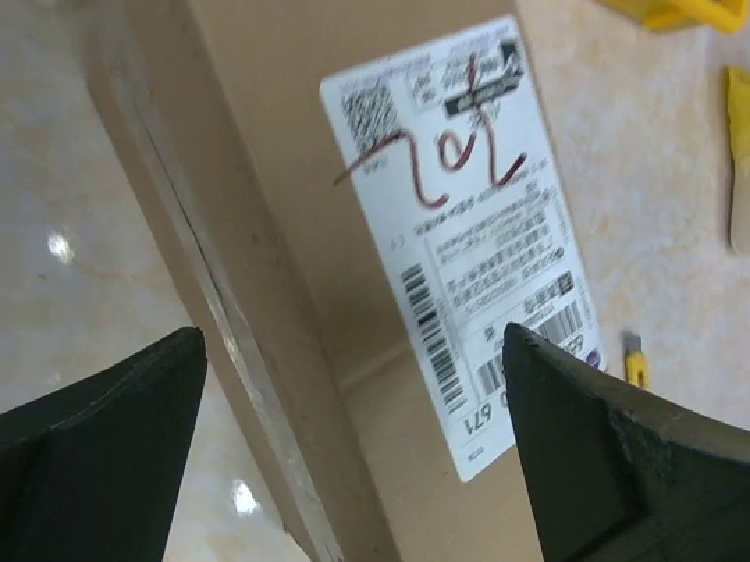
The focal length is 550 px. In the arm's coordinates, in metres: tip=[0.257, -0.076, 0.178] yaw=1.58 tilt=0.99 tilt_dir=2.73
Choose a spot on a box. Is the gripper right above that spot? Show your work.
Box: at (219, 38)
Going straight down, the gripper lands at: (351, 339)
Offset right in the image ~ -0.037 m
Offset up in the image ~ 0.073 m
Image right, in the arm's axes = (cos(yaw), sin(yaw)) = (cos(1.58), sin(1.58)) = (-0.009, 1.000)
Image up, in the arm's axes = (-sin(yaw), cos(yaw)) = (-1.000, -0.009)
Move = offset right * image right + offset up * image up = -0.037 * (-0.009, 1.000) + 0.073 * (-1.000, -0.009) = (-0.073, -0.038) m
Target = tip + move = (0.257, -0.076) + (-0.073, -0.038) = (0.184, -0.114) m
Length of the move = sqrt((-0.073)**2 + (-0.038)**2) = 0.082 m
Lined up (within 0.02 m)? 0.082 >= 0.02, so no
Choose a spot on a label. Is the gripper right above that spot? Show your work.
Label: at (439, 123)
Going straight down, the gripper lands at: (351, 339)
Offset right in the image ~ 0.027 m
Offset up in the image ~ 0.061 m
Image right, in the arm's axes = (cos(yaw), sin(yaw)) = (cos(1.58), sin(1.58)) = (-0.009, 1.000)
Image up, in the arm's axes = (-sin(yaw), cos(yaw)) = (-1.000, -0.009)
Move = offset right * image right + offset up * image up = 0.027 * (-0.009, 1.000) + 0.061 * (-1.000, -0.009) = (-0.061, 0.026) m
Target = tip + move = (0.257, -0.076) + (-0.061, 0.026) = (0.196, -0.050) m
Length of the move = sqrt((-0.061)**2 + 0.026**2) = 0.066 m
Lined up (within 0.02 m)? 0.066 >= 0.02, so no
